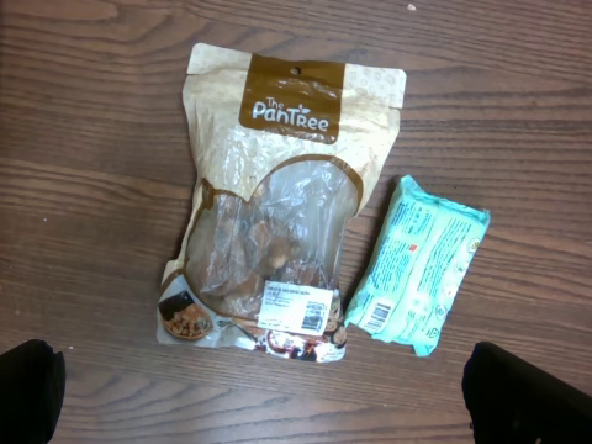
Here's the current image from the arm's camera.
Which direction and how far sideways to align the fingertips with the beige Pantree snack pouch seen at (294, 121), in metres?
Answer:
right: 0.030 metres
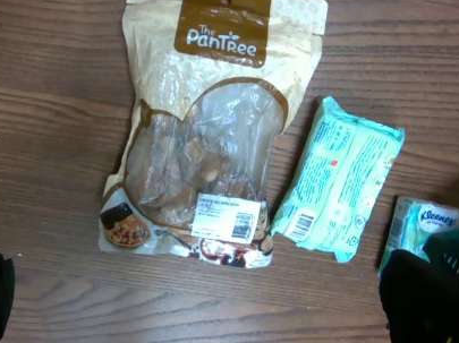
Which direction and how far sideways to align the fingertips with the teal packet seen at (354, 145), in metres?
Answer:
right: 0.134 metres
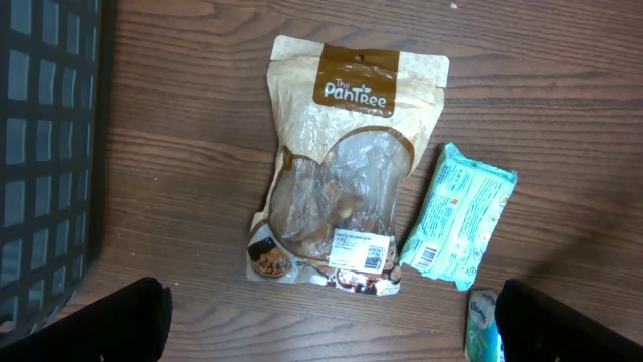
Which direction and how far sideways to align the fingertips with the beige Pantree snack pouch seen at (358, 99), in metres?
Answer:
right: 0.030 metres
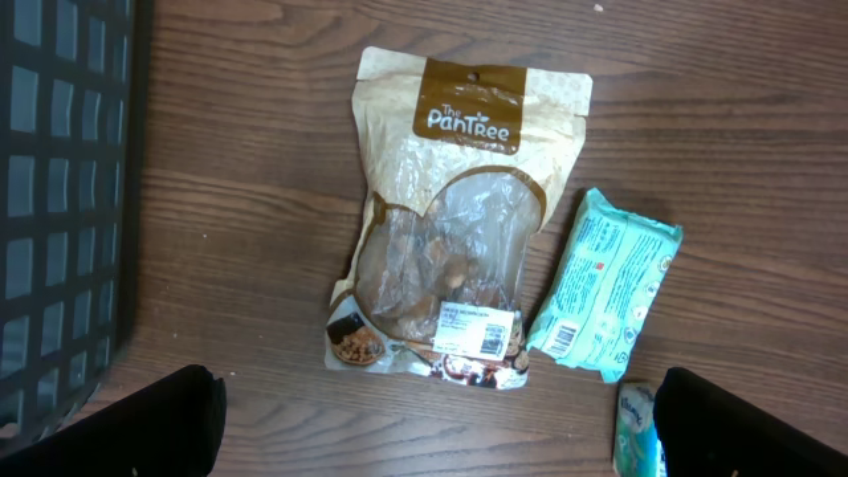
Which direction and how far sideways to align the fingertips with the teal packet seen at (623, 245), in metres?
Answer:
right: 0.135 metres
